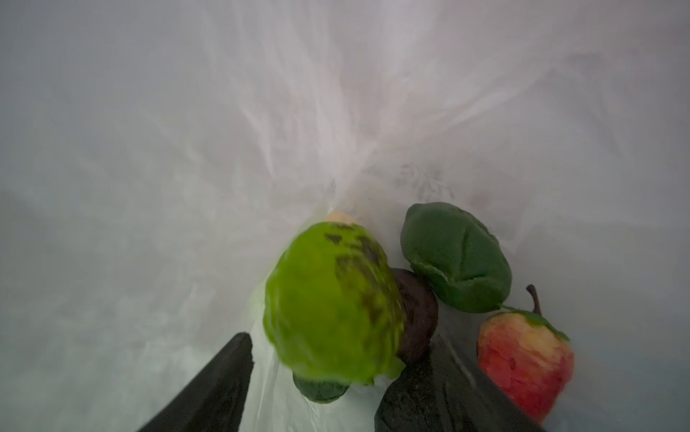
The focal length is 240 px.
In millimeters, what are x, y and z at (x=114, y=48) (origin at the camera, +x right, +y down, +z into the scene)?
(-330, -219, 349)

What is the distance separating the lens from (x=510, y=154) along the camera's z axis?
0.711ft

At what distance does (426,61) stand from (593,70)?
5.72 inches

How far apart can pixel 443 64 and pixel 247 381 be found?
1.004 ft

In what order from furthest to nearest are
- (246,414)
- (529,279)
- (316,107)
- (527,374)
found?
(316,107) → (246,414) → (529,279) → (527,374)

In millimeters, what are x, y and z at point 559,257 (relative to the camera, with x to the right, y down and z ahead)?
(168, 35, 187)

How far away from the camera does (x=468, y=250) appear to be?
145mm

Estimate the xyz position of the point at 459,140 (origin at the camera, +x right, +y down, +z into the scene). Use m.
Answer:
(0.114, -0.062, 0.235)

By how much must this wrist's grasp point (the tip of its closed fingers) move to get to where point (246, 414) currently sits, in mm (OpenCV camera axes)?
(-96, 144, 149)

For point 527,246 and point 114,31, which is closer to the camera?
point 527,246

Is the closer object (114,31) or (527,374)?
(527,374)

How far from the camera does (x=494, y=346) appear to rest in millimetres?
143

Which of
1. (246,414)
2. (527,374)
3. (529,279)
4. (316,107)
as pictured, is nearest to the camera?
(527,374)

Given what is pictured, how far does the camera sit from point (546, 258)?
0.190 metres

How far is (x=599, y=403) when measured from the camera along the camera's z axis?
161 millimetres

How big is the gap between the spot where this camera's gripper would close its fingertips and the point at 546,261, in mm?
187

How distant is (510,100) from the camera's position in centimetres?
22.8

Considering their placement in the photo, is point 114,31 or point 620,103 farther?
point 114,31

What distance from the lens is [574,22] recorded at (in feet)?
0.737

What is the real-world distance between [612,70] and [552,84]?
0.138 ft

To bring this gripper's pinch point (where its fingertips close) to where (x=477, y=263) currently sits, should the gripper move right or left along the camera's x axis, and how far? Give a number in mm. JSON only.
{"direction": "right", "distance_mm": 81}

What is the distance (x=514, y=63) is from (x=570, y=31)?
52mm

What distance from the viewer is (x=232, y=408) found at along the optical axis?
0.082 m

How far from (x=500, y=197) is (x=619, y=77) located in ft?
0.437

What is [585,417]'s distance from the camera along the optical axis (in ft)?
0.530

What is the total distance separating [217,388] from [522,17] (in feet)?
1.185

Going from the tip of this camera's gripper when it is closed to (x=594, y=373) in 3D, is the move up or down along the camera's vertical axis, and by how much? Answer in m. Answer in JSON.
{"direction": "down", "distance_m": 0.054}
